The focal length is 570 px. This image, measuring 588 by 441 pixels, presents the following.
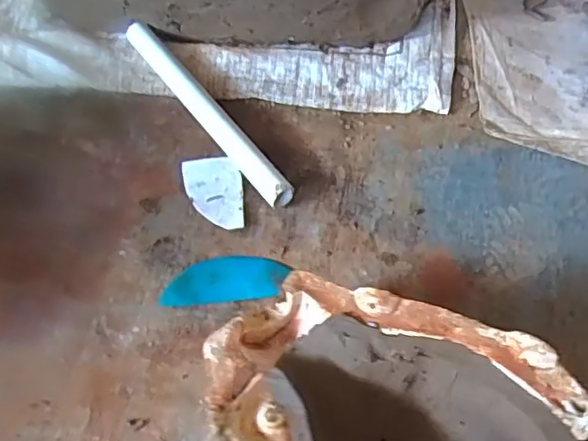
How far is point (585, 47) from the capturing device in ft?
1.969

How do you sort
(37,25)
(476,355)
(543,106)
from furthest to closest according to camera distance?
(37,25)
(543,106)
(476,355)

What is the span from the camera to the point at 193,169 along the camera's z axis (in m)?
0.545

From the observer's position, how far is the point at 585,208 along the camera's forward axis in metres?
0.513

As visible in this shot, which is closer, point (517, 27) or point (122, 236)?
point (122, 236)

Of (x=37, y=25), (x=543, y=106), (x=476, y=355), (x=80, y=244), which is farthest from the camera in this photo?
(x=37, y=25)

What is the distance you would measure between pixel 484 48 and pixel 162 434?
0.486m

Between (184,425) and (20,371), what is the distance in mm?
141

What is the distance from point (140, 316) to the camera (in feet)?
1.569

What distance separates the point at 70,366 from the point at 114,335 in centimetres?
4.0

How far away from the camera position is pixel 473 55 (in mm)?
604

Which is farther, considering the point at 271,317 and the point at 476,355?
the point at 271,317

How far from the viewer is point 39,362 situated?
1.508 ft

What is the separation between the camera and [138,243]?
0.512 meters

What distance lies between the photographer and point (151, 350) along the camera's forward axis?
0.463 m

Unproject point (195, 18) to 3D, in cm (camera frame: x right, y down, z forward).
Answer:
(-10.0, -20.6, 58.6)

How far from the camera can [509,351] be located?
0.366 metres

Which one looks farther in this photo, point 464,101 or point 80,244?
point 464,101

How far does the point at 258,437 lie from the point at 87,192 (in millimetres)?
291

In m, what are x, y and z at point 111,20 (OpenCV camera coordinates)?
(-0.196, -0.215, 0.615)

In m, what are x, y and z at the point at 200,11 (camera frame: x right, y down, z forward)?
(-0.093, -0.210, 0.576)

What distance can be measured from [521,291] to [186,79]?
14.58 inches

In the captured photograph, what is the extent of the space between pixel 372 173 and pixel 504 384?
0.242 metres
